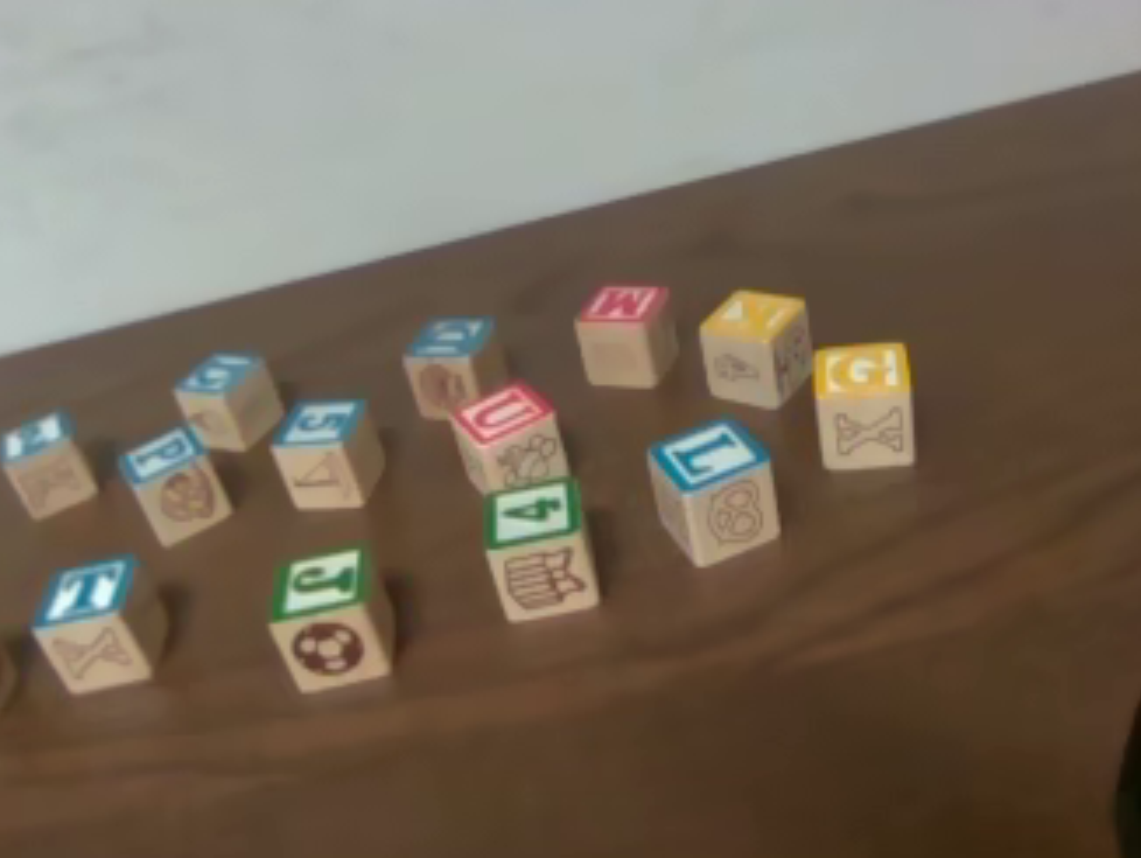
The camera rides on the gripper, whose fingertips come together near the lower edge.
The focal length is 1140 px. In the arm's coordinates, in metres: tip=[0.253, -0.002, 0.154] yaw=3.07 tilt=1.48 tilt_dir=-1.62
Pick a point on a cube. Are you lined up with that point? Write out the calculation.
Cube: pixel (334, 611)
Going straight down, the gripper lands: below the image
Gap right in the image ≈ -0.085 m
Gap up in the image ≈ 0.196 m
Image right, in the arm's axes = (cos(yaw), sin(yaw)) = (cos(3.07), sin(3.07)) = (-0.997, 0.072)
Image up, in the arm's axes = (-sin(yaw), cos(yaw)) = (-0.072, -0.997)
Move = gap right * image right + gap up * image up = -0.085 * (-0.997, 0.072) + 0.196 * (-0.072, -0.997) = (0.071, -0.202) m
Target = tip + move = (0.253, -0.002) + (0.071, -0.202) = (0.324, -0.204) m
Distance to move = sqrt(0.071^2 + (-0.202)^2) = 0.214 m
Lined up (within 0.02 m)? 0.214 >= 0.02, so no
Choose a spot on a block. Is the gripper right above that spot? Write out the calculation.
Block: pixel (708, 464)
Going straight down, the gripper lands: below the image
Gap right in the image ≈ 0.032 m
Gap up in the image ≈ 0.231 m
Image right, in the arm's axes = (cos(yaw), sin(yaw)) = (cos(3.07), sin(3.07)) = (-0.997, 0.072)
Image up, in the arm's axes = (-sin(yaw), cos(yaw)) = (-0.072, -0.997)
Move = gap right * image right + gap up * image up = 0.032 * (-0.997, 0.072) + 0.231 * (-0.072, -0.997) = (-0.049, -0.228) m
Target = tip + move = (0.253, -0.002) + (-0.049, -0.228) = (0.204, -0.230) m
Distance to move = sqrt((-0.049)^2 + (-0.228)^2) = 0.233 m
Lined up (within 0.02 m)? 0.233 >= 0.02, so no
